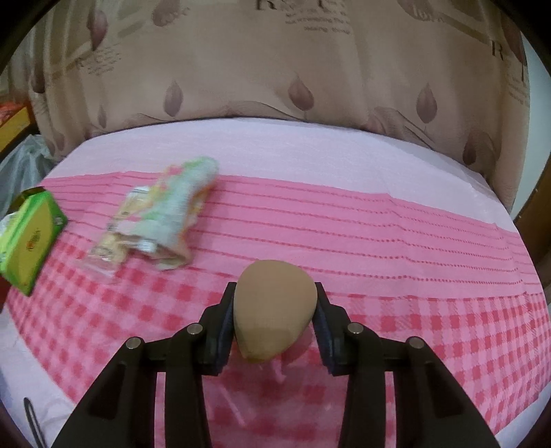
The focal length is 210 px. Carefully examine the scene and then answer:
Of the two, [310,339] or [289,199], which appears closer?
[310,339]

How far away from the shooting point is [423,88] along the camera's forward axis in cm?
26.2

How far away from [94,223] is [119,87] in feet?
1.347

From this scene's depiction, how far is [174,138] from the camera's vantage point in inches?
13.21

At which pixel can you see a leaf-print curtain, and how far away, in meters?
(275, 69), 0.300 meters

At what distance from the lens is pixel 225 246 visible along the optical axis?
0.173 m

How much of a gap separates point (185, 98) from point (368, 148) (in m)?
0.378

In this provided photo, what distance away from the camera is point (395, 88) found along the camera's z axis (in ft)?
0.921

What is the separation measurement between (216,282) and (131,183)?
0.689 ft

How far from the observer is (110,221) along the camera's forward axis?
193 mm

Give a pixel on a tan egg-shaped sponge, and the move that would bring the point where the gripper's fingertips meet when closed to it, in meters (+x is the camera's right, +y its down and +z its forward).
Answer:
(273, 306), offset (-0.002, -0.004, -0.037)

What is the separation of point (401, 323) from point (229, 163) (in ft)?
0.852

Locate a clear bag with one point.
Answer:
(108, 253)

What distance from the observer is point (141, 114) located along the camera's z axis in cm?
38.2

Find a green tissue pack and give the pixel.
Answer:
(31,241)

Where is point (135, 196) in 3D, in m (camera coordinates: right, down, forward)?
(-0.151, -0.040, 0.193)

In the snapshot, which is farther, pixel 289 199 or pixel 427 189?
pixel 427 189

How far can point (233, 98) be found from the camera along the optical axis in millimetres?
355

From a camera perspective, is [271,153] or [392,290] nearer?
[392,290]

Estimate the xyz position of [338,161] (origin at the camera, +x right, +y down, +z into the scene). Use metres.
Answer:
(0.087, -0.099, 0.274)

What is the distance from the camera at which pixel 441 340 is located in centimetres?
11.2
